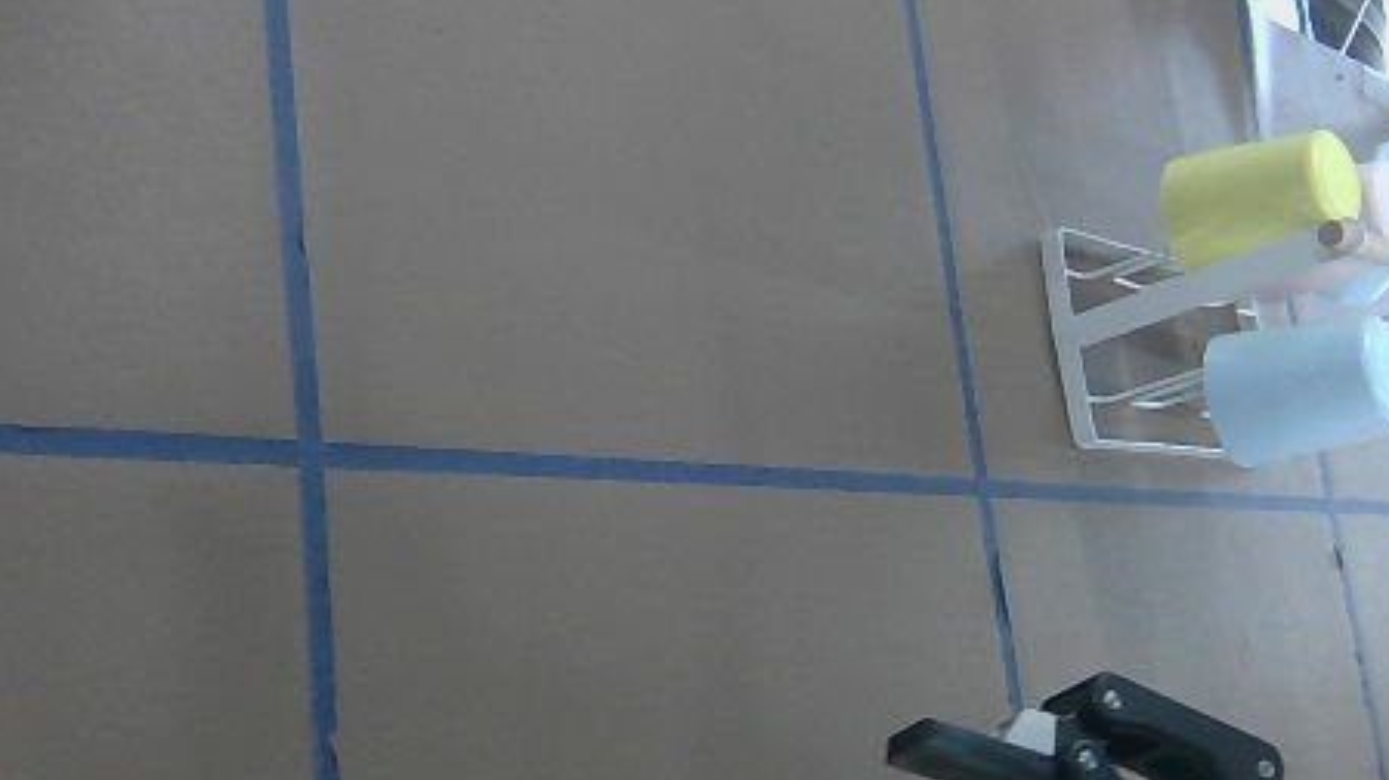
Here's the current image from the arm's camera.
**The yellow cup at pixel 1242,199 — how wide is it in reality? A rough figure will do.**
2 in

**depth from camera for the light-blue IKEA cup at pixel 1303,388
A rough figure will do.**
31 in

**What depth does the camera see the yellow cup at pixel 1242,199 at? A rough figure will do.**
30 in

